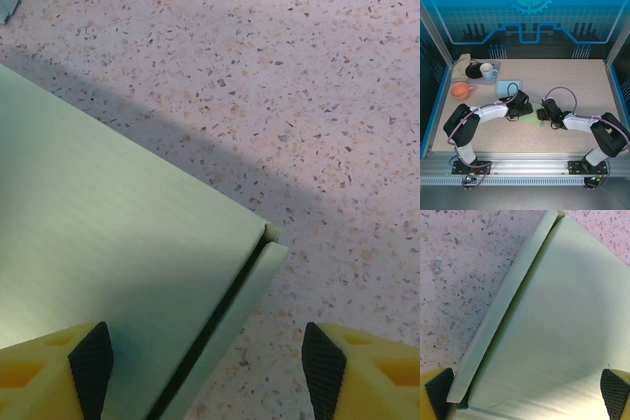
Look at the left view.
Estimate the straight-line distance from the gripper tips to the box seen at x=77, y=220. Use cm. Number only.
5.2
